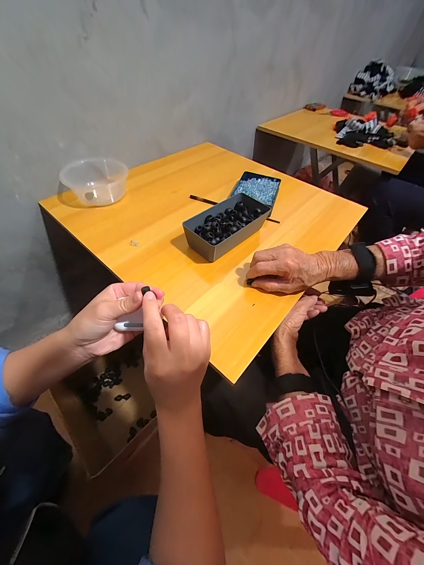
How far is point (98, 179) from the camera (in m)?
0.487
